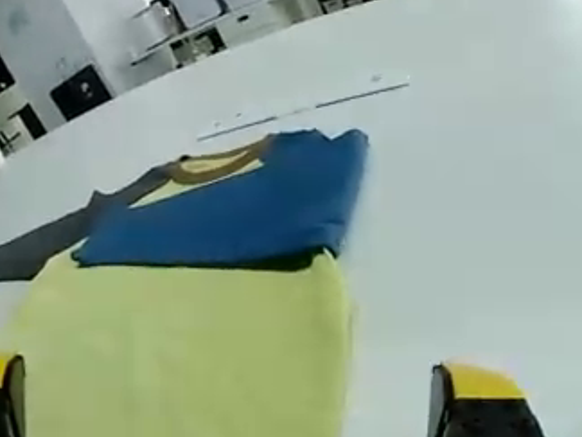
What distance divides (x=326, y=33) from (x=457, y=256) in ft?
2.190

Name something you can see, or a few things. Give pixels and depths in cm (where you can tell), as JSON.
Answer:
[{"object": "white table", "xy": [561, 141]}, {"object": "blue chest", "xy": [238, 216], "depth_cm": 30.9}, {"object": "dark grey sleeve", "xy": [13, 254], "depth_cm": 44.4}]

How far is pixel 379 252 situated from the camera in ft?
0.770

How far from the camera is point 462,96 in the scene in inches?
13.38

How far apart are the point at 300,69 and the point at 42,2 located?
268.9 cm

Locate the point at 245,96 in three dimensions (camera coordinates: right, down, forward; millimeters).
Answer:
(-70, -195, 582)

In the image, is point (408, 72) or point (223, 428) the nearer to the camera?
point (223, 428)

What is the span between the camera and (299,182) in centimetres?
31.2

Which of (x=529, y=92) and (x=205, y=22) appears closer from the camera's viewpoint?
(x=529, y=92)

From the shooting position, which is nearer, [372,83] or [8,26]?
[372,83]

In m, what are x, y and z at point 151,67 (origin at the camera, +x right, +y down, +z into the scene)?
(-1.092, -1.214, 2.721)

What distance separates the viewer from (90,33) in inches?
88.49

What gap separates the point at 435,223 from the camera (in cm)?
23.4

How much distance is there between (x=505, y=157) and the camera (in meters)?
0.252

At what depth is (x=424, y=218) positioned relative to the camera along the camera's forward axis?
0.794 feet

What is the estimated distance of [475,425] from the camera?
0.073 m

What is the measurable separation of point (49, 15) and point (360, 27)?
8.624 ft

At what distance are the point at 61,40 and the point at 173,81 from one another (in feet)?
6.874
